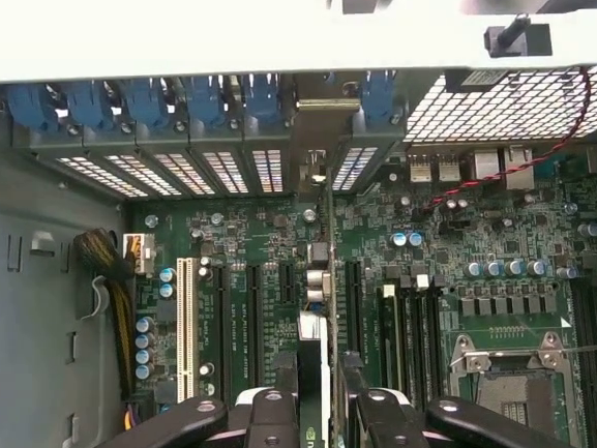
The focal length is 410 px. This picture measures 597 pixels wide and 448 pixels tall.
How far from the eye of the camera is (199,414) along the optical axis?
0.094 metres

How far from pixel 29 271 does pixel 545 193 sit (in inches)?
11.48

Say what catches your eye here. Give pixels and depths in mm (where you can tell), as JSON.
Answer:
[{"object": "motherboard", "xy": [267, 277], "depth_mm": 254}, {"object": "gpu", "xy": [317, 389]}]

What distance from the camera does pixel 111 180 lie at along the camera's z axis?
0.203m

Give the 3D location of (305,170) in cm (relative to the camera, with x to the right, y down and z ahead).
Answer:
(0.3, -2.5, 19.3)

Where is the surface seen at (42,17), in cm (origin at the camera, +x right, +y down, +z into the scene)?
(-7.3, -5.9, 11.5)

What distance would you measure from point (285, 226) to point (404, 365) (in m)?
0.112

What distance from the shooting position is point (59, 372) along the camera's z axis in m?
0.180

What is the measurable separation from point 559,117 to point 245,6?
22.1cm

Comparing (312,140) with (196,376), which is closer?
(312,140)

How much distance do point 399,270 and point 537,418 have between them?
12.2cm

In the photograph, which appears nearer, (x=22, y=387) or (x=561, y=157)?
(x=22, y=387)

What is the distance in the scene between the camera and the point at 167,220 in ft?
0.842

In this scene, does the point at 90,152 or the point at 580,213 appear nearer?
the point at 90,152

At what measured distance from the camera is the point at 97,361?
0.707 ft

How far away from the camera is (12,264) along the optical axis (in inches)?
5.98

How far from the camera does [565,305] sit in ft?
0.838

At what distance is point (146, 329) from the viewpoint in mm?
241
